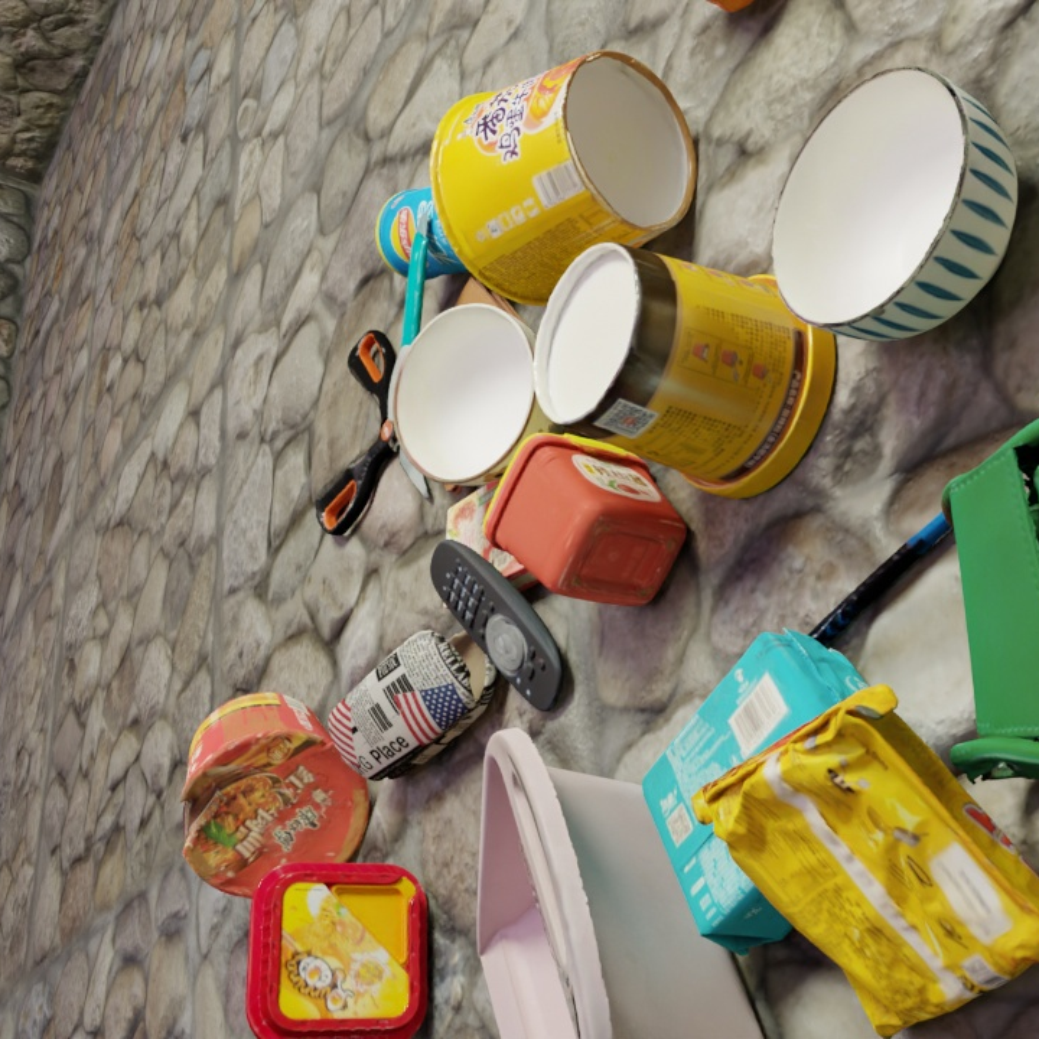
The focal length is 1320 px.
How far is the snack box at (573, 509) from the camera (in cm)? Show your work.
Opposite edges: (500, 477), (674, 564)
Real size ≈ 10.8 cm
Size in pixels = √((674 - 500)² + (564 - 477)²) = 195 px
Depth = focal length × real size / size in pixels = 1320 × 10.8 / 195 = 73.1 cm
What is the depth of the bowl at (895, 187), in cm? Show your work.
Opposite edges: (898, 67), (896, 340)
Real size ≈ 12.0 cm
Size in pixels = √((898 - 896)² + (340 - 67)²) = 273 px
Depth = focal length × real size / size in pixels = 1320 × 12.0 / 273 = 58.0 cm
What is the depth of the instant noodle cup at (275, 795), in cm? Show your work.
Opposite edges: (250, 693), (249, 897)
Real size ≈ 15.5 cm
Size in pixels = √((250 - 249)² + (897 - 693)²) = 204 px
Depth = focal length × real size / size in pixels = 1320 × 15.5 / 204 = 100.3 cm
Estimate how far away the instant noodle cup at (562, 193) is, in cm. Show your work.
Opposite edges: (445, 235), (673, 97)
Real size ≈ 16.1 cm
Size in pixels = √((673 - 445)² + (235 - 97)²) = 267 px
Depth = focal length × real size / size in pixels = 1320 × 16.1 / 267 = 79.6 cm
